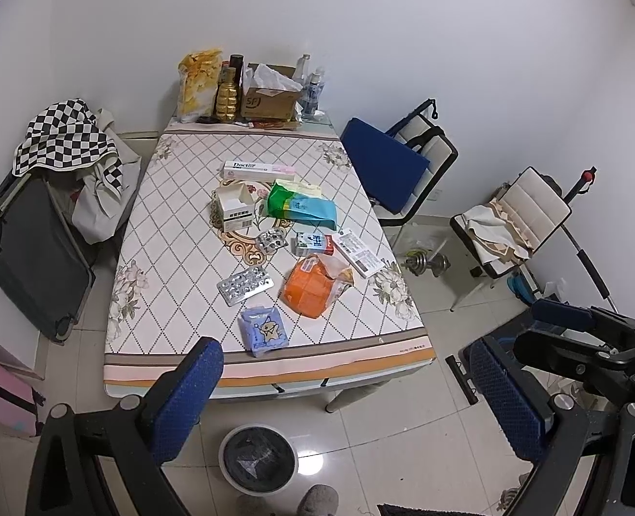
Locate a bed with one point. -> Not in view
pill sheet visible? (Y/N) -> Y
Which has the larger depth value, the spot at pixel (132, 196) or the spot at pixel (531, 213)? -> The spot at pixel (531, 213)
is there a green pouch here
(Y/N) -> Y
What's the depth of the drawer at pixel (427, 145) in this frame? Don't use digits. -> No drawer visible
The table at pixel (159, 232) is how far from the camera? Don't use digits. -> Sixty-four centimetres
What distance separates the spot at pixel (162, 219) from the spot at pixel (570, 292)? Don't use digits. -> Two hundred thirty-eight centimetres
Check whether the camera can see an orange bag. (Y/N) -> Y
